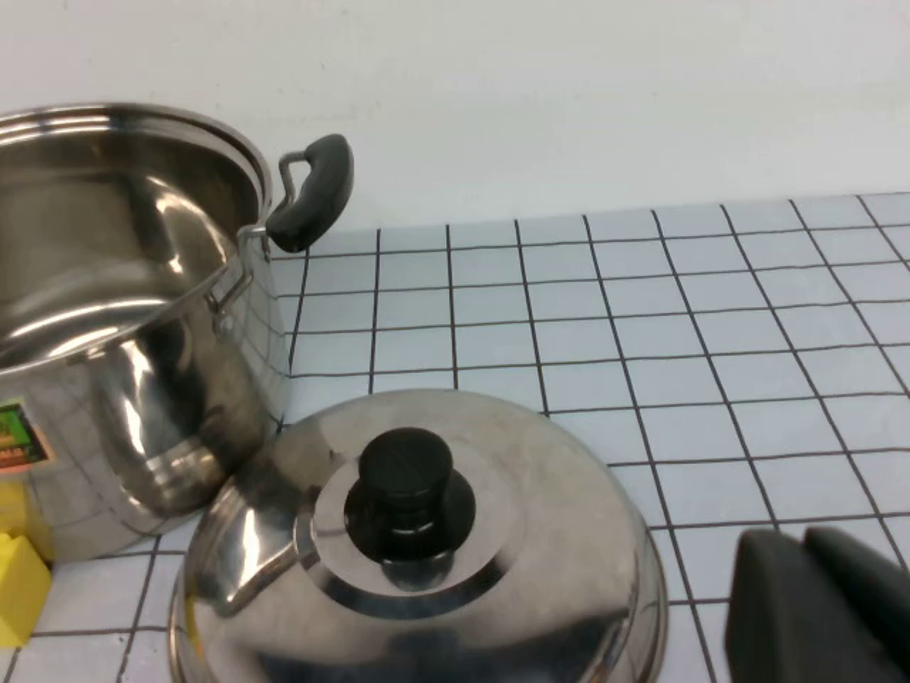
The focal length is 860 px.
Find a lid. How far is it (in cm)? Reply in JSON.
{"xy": [427, 555], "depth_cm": 34.1}
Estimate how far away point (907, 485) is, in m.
0.428
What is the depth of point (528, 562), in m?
0.350
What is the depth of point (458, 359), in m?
0.507
